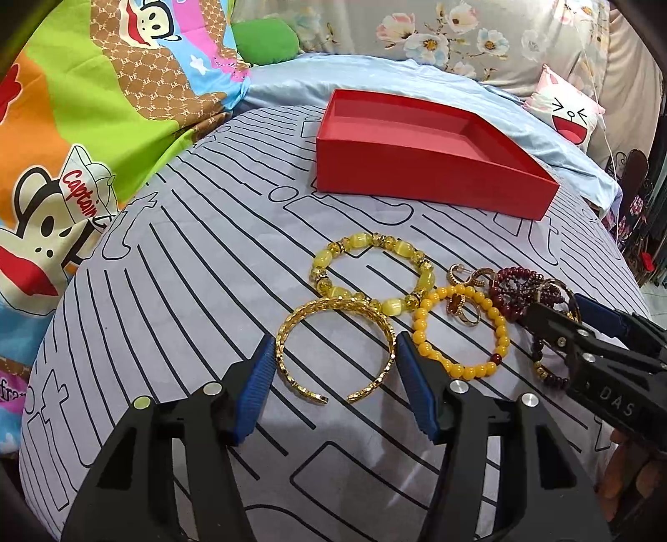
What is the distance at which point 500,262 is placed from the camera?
0.560ft

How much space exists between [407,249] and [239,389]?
135 mm

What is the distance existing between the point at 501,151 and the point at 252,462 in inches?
16.03

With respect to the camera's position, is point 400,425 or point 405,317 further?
point 405,317

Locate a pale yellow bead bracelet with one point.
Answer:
(356,241)

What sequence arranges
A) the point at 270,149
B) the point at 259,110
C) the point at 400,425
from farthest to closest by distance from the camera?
the point at 259,110, the point at 270,149, the point at 400,425

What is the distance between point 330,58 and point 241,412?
1226 mm

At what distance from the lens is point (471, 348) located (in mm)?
128

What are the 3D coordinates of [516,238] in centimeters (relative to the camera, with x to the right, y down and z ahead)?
(16.7, -3.0, 19.0)

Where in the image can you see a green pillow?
(263,42)

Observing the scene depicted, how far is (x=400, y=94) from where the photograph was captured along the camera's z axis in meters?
0.428

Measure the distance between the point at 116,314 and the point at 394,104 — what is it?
433 mm

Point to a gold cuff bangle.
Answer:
(338, 304)

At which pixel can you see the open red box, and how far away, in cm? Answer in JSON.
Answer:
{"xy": [417, 174], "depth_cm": 18.9}

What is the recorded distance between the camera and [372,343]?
5.15 inches

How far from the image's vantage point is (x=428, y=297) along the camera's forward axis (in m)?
0.145

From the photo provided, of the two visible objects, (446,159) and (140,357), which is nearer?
(140,357)

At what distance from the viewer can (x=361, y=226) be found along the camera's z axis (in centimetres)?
18.7

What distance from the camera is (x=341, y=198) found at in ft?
0.684

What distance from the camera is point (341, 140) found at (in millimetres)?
170

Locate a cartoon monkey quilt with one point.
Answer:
[82, 125]

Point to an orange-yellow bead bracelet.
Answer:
(462, 369)

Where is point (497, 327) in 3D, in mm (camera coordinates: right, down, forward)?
(102, 35, 134)
